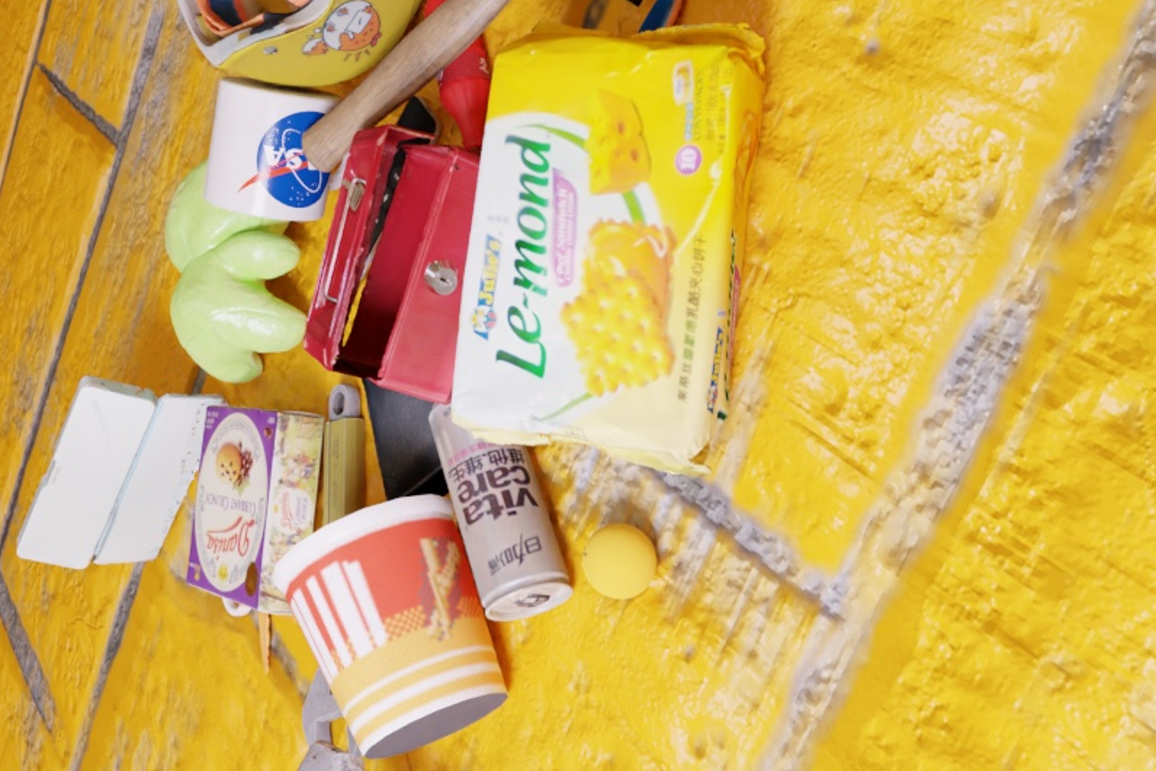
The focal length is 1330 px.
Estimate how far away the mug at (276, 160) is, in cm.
99.8
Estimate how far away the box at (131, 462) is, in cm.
115.4
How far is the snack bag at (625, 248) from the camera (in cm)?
72.5
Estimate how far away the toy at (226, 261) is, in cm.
109.0
